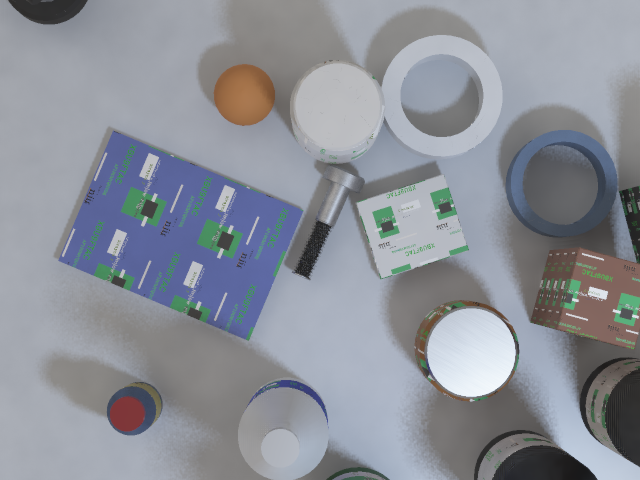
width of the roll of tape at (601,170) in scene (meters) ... 0.10
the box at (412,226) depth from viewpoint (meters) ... 1.74
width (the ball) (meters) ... 0.05
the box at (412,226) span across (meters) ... 0.08
